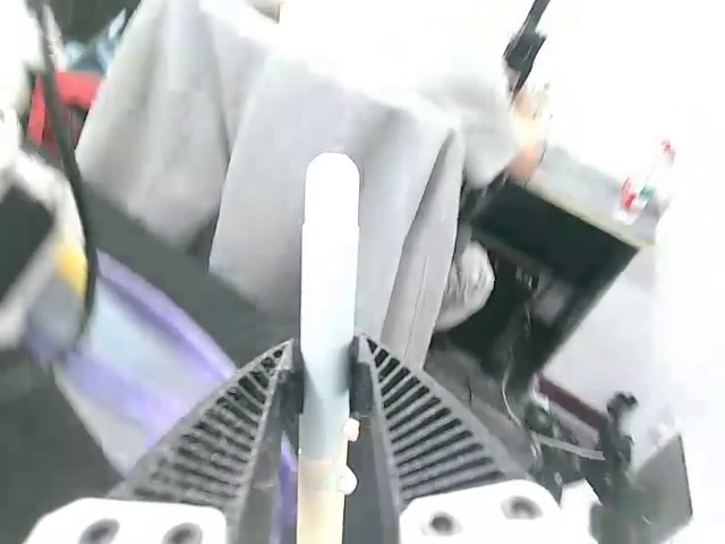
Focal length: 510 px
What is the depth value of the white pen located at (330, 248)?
approximately 12.1 centimeters
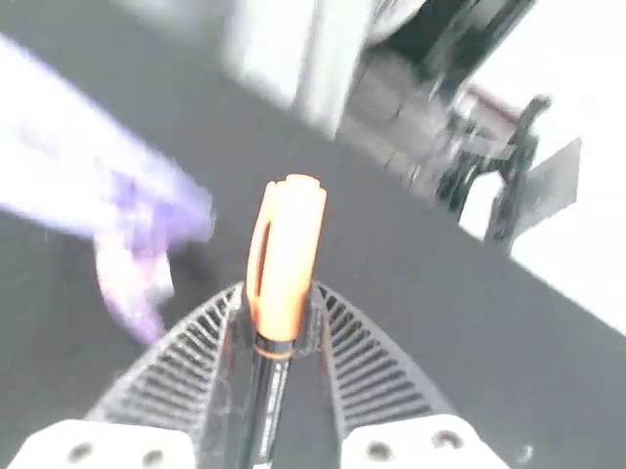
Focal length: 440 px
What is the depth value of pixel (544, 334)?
approximately 37.8 centimeters
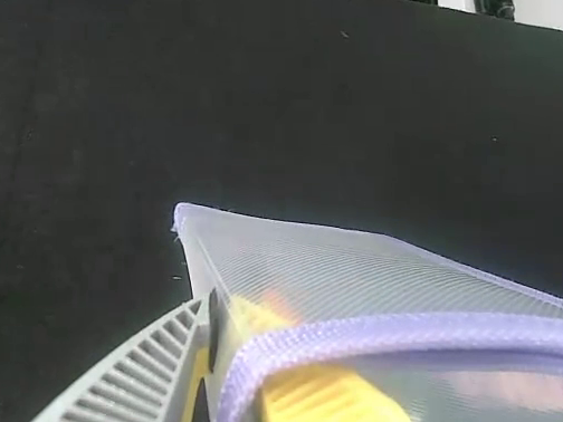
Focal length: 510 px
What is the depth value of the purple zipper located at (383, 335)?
approximately 10.6 centimeters
